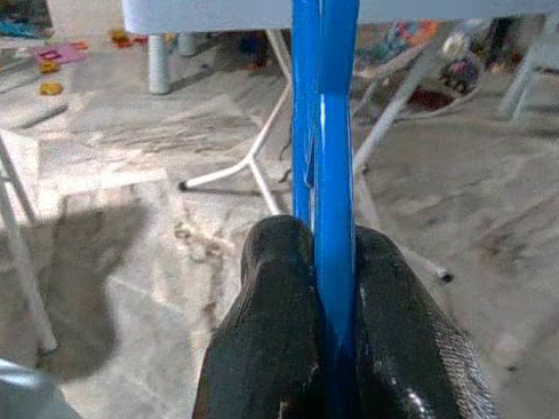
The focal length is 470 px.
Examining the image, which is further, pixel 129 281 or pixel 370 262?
pixel 129 281

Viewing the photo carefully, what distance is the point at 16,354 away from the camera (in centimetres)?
89.0

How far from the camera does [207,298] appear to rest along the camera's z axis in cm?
102.6

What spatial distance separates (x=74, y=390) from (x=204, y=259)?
15.41 inches

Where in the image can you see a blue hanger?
[324,105]

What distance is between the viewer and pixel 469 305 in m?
1.05

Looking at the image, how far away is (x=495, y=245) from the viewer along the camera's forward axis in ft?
3.96

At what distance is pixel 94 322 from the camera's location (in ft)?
3.16

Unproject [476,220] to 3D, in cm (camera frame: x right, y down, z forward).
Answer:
(55.3, 3.1, 128.3)

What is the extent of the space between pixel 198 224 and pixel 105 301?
0.30 meters

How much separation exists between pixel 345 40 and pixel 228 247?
1083 mm

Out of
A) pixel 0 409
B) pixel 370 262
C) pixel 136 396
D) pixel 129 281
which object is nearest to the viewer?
pixel 370 262

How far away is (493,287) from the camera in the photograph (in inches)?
42.99

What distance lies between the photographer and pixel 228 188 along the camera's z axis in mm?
1324

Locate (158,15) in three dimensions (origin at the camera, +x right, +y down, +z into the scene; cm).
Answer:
(-12.1, -19.4, 47.0)

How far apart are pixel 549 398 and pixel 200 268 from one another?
30.81 inches

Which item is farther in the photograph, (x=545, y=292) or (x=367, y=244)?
(x=545, y=292)

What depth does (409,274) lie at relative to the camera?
74mm
